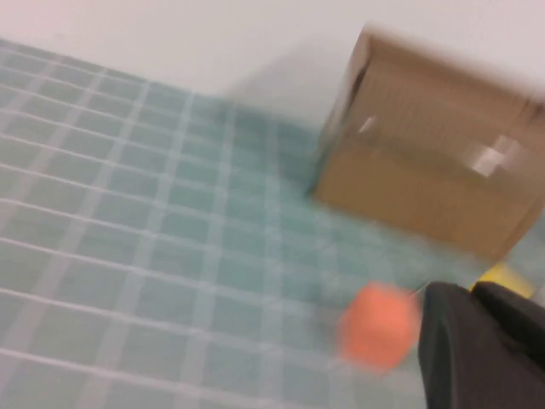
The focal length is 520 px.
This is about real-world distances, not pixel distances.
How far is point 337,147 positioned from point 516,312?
14.97 inches

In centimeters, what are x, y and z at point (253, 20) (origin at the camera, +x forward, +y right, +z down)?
(56.5, -1.8, -21.3)

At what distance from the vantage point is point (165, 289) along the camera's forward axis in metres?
0.350

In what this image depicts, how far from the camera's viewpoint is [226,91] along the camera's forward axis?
0.610 metres

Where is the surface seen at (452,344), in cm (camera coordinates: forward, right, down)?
(8.4, 3.0, 2.1)

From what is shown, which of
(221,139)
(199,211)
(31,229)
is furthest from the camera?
(221,139)

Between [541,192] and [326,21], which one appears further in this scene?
[326,21]

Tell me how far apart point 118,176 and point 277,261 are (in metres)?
0.151

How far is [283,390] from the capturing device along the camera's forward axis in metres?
0.318

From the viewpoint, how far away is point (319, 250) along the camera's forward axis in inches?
17.57

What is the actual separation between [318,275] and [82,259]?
180 millimetres

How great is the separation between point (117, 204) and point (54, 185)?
0.049 metres

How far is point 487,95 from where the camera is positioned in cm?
53.3

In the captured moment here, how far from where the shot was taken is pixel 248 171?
0.513 meters

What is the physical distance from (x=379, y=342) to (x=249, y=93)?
1.201 feet

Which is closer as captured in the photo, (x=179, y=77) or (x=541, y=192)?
(x=541, y=192)

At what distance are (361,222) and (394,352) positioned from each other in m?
0.180

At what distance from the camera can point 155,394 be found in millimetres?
286

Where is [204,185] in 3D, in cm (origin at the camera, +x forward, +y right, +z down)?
(46.8, -5.9, -2.8)

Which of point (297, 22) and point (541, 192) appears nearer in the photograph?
point (541, 192)

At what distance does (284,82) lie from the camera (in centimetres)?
60.4

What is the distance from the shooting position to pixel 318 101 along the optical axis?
0.618 meters

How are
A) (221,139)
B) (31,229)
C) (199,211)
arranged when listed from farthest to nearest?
1. (221,139)
2. (199,211)
3. (31,229)
